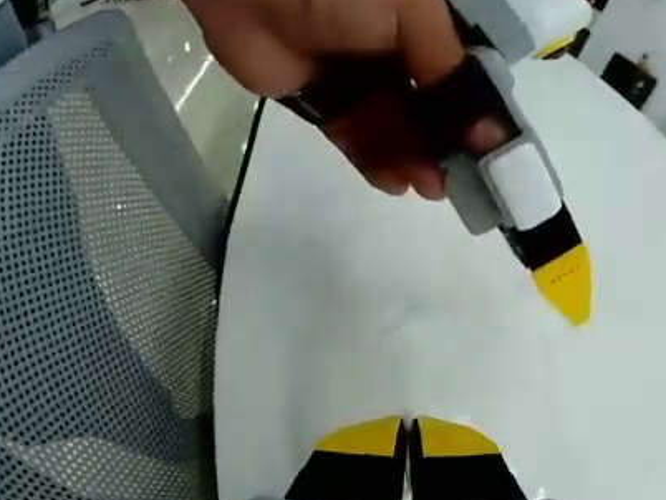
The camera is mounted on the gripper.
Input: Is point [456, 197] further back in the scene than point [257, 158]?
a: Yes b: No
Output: b
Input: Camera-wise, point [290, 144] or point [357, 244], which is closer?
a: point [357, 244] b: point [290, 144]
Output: a
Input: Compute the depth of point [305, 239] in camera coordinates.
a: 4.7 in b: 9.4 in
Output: b
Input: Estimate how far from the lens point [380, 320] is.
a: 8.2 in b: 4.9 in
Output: a
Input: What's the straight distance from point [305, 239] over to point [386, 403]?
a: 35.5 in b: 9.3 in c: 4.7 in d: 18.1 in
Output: c
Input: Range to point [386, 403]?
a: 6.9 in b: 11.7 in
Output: a
